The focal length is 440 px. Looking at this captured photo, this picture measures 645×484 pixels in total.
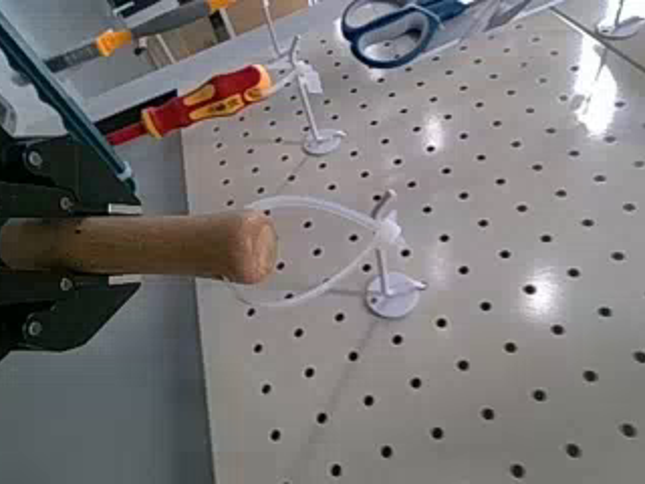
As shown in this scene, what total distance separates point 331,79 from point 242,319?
27.8 centimetres

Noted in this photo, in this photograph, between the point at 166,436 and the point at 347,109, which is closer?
the point at 166,436

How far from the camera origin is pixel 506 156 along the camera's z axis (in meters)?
0.34

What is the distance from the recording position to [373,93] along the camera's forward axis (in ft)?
1.39

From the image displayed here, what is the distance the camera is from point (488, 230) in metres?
0.30

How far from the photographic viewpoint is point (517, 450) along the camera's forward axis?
21.9 cm

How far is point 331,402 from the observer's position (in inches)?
10.07

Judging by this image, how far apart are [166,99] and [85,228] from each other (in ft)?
1.56

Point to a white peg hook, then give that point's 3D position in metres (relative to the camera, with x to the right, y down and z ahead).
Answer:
(388, 293), at (0.042, 0.034, 0.283)

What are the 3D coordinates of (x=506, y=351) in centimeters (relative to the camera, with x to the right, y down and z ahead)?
(10.5, 6.3, 24.9)

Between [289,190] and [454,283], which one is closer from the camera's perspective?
[454,283]

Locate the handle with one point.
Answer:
(142, 247)

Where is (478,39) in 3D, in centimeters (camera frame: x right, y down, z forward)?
(15.6, -20.2, 43.5)

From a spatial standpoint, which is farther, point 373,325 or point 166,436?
point 166,436

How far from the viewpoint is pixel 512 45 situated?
415mm

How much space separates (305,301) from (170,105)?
0.593 ft

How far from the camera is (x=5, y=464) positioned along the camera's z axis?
0.33 m

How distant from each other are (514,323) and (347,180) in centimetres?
17.1

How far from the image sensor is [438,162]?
0.35 m
